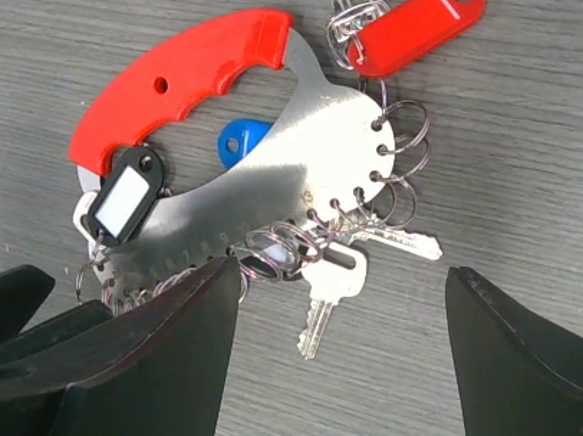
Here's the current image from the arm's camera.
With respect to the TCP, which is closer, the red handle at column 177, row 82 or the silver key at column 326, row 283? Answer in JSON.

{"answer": "silver key"}

